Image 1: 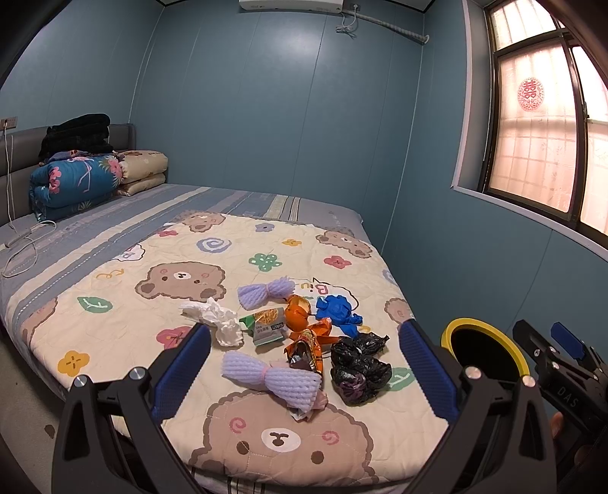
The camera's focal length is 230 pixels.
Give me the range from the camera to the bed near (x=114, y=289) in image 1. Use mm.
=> About 412 millimeters.
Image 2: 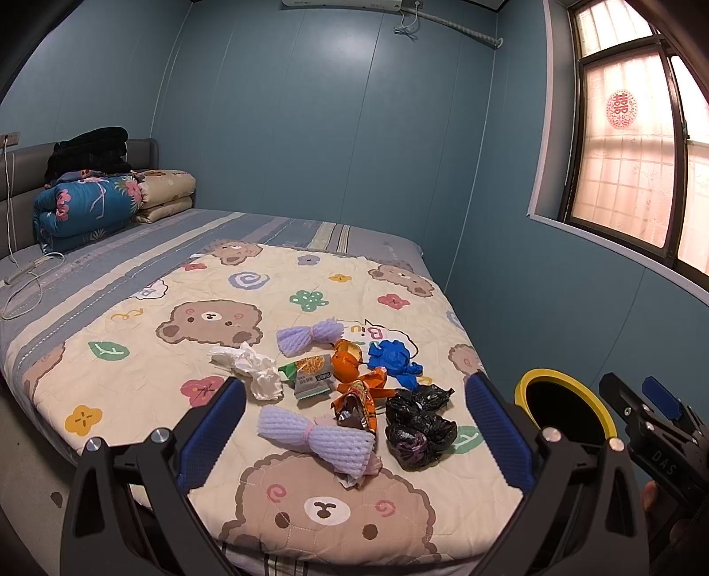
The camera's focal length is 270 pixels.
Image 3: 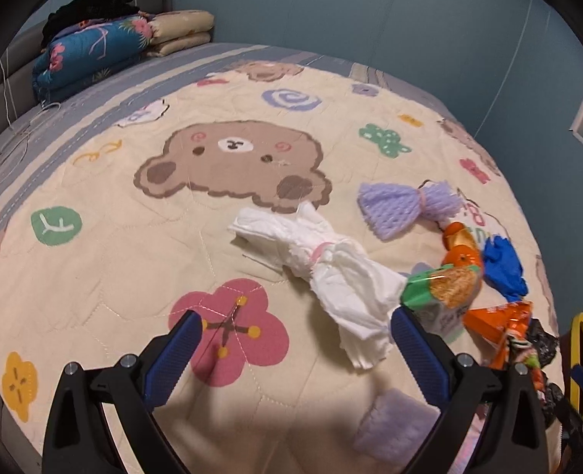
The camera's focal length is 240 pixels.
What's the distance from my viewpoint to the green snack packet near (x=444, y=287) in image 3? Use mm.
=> About 142 millimeters.
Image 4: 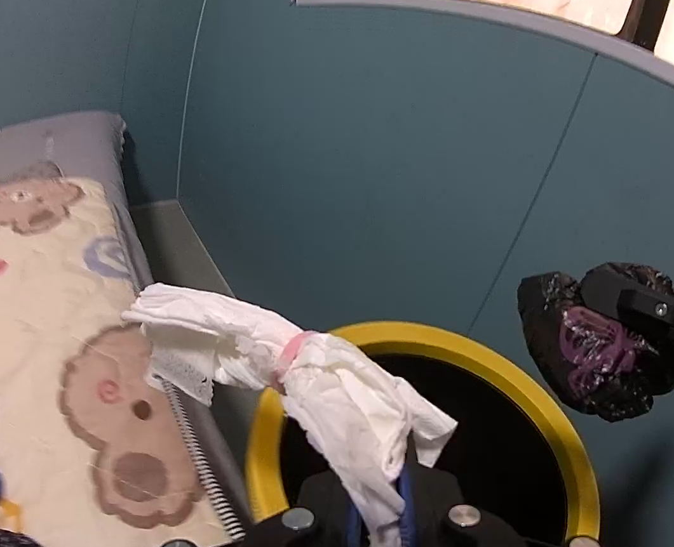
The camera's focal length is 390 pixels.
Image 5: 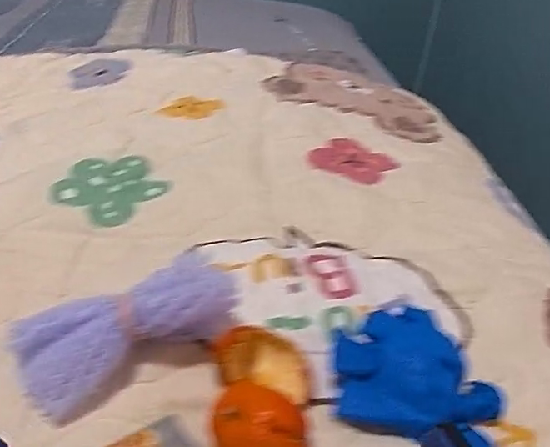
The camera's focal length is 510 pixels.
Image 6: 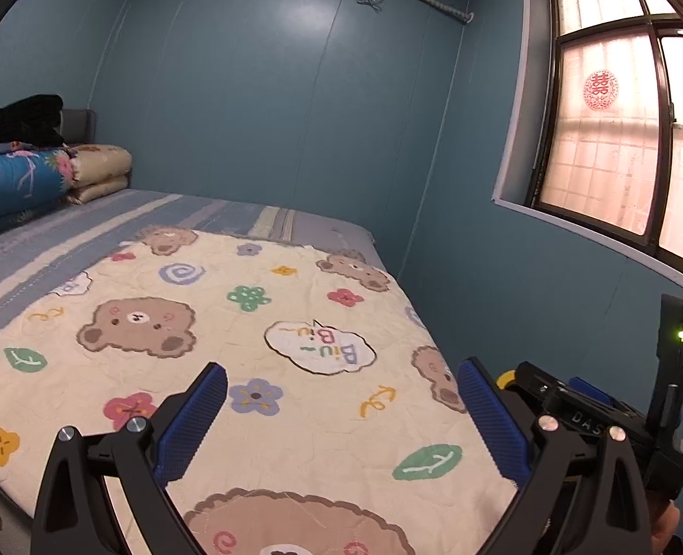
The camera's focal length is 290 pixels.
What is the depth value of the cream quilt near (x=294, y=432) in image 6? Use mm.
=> About 318 millimeters.
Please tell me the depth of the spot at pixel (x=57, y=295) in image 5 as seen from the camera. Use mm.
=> About 304 millimeters.
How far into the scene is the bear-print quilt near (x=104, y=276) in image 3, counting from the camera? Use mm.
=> About 145 millimeters.
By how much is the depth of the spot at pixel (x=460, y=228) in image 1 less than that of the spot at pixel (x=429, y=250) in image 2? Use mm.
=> 1003 millimeters.
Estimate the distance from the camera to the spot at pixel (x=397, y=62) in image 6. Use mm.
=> About 1461 millimeters.
